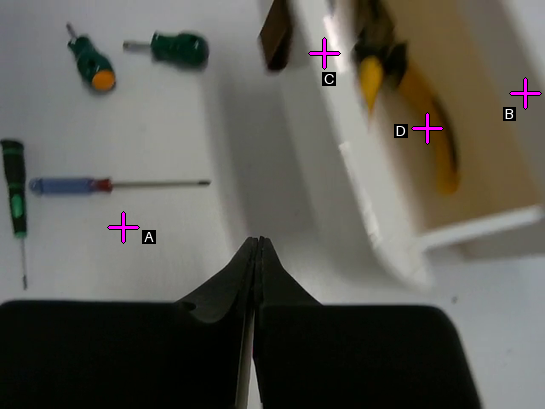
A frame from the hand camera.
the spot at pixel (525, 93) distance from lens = 12.3 centimetres
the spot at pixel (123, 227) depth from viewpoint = 33.2 centimetres
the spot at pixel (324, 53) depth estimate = 13.1 centimetres
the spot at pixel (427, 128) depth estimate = 19.4 centimetres
